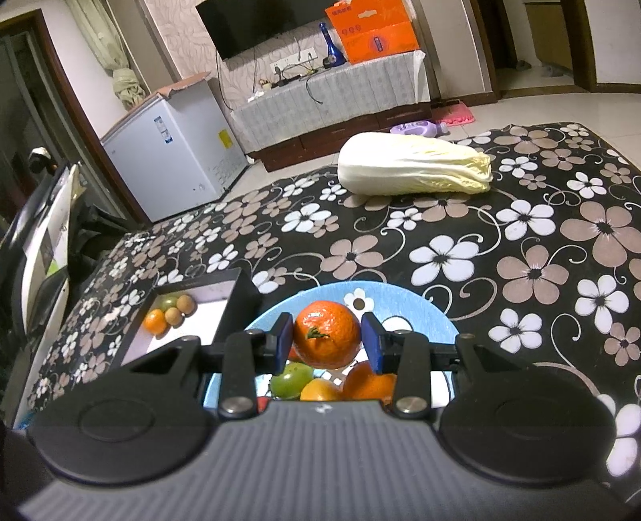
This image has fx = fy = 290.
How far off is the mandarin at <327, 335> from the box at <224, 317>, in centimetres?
16.7 centimeters or so.

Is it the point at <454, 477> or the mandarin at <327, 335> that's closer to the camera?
The point at <454, 477> is closest.

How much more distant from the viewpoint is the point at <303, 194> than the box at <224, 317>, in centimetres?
Approximately 23.0 centimeters.

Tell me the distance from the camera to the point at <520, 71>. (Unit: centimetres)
Its depth is about 207.6 centimeters.

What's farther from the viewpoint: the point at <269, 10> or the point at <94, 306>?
The point at <269, 10> lies farther out.

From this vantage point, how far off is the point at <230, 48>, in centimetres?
I'd estimate 171.1 centimeters.

